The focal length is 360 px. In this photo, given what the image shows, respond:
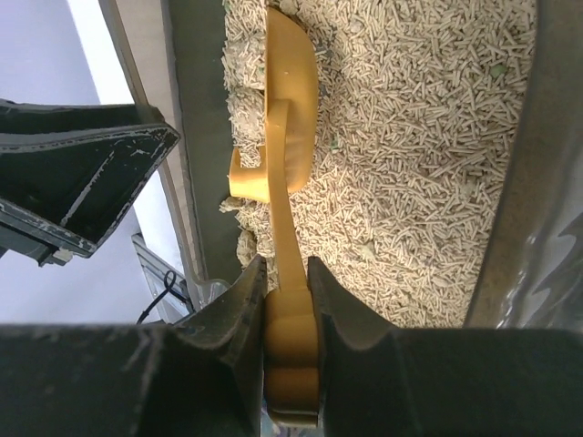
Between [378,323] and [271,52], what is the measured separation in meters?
0.15

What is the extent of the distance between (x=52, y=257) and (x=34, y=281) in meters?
0.57

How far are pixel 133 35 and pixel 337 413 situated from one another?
203mm

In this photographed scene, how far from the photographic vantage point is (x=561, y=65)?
13.5 cm

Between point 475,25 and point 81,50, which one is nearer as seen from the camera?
point 475,25

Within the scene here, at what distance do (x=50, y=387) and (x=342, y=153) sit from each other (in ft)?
0.68

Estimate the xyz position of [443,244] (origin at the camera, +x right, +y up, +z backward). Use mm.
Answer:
(82, -13, -193)

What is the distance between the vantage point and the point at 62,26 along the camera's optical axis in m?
0.56

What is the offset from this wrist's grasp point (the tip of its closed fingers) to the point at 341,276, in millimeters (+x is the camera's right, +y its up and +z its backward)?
(37, -23, -110)

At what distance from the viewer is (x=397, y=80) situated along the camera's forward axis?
181mm

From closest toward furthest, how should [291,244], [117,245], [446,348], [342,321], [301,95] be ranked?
[446,348], [342,321], [291,244], [301,95], [117,245]

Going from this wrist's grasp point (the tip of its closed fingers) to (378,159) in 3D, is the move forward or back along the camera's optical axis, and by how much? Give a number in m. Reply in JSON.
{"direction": "forward", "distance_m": 0.055}

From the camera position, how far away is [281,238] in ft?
0.44

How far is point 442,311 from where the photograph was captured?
20.8cm

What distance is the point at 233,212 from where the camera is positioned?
0.33 metres

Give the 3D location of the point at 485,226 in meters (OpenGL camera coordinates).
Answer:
(0.095, -0.003, -0.174)

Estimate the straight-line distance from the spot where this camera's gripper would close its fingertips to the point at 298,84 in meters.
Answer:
0.09

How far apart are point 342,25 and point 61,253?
196 millimetres

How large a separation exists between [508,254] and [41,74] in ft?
2.27

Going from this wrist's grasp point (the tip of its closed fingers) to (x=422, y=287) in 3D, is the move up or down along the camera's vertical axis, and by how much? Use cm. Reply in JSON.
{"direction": "down", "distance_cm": 2.2}

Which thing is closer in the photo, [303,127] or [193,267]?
[303,127]

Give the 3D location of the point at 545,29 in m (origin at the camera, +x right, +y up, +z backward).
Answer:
(0.096, 0.073, -0.134)

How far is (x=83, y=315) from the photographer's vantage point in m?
0.71

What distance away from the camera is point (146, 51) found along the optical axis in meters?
0.20

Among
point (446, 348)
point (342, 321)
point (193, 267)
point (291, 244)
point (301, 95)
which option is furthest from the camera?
point (193, 267)

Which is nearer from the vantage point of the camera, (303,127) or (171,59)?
(303,127)

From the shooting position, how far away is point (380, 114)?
19.5cm
